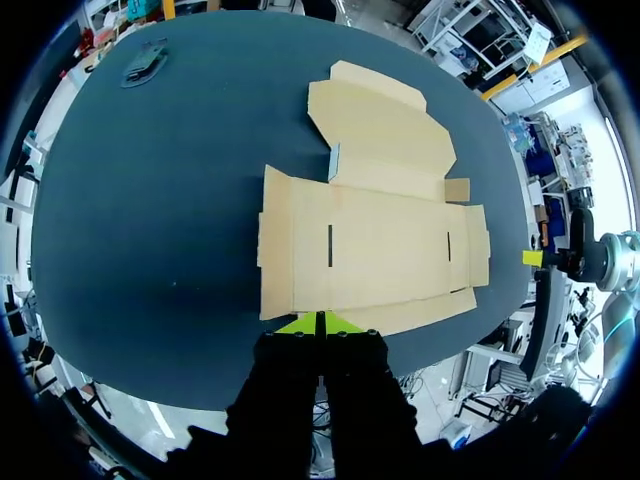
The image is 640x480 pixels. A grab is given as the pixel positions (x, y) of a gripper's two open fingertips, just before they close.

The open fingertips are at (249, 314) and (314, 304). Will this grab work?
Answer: No

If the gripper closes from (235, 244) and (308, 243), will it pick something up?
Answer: Yes

